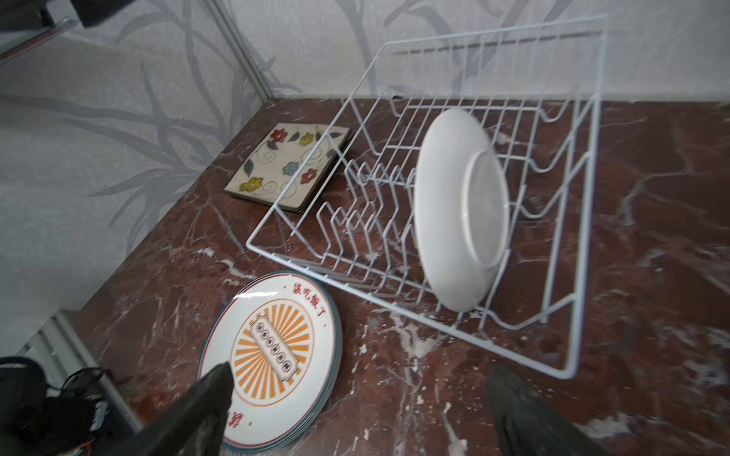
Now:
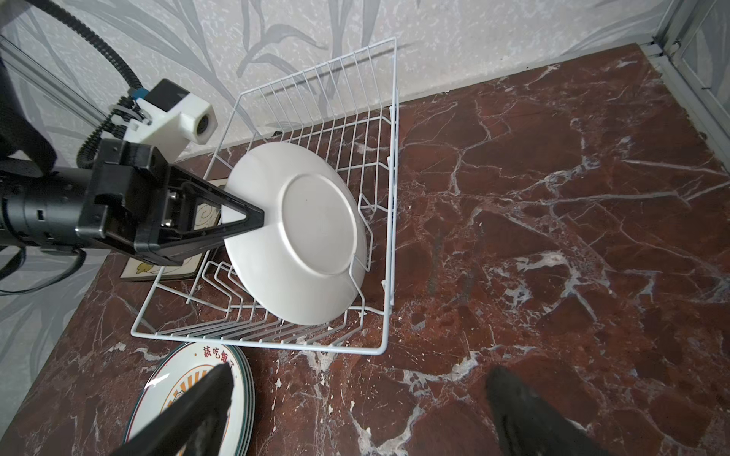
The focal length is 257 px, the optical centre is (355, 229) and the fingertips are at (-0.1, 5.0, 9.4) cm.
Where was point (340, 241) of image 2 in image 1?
[495, 233]
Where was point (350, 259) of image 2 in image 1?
[499, 257]
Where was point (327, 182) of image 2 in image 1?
[496, 167]
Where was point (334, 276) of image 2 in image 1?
[486, 269]
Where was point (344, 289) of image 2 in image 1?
[484, 285]
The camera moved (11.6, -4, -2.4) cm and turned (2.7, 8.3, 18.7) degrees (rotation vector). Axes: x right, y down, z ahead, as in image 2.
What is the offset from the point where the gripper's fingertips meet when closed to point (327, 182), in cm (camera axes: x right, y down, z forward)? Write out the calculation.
Same point in image 1: (496, 167)
Lens distortion: small
With the camera's turn undone = (496, 167) rotated by (-2.7, -8.3, -18.7) degrees = (427, 150)
Parallax in x = 427 − 327 = 100 px
Pixels from centre = 427 − 355 = 72 px
Depth = (focal length × move right − pixels from centre × move ahead) ÷ parallax = (257 × 11.6 − 72 × (-2.4)) ÷ 100 = (2981.2 − (-172.8)) ÷ 100 = 3154 ÷ 100 = 31.5 cm
Right of the camera ≈ -3.4 cm
Down from the camera ≈ -5.4 cm
Offset = (right, down, depth) − fingertips = (-3.4, -5.4, 31.5) − (-0.1, 5.0, 9.4) = (-3.3, -10.4, 22.1) cm
Between the fingers? no
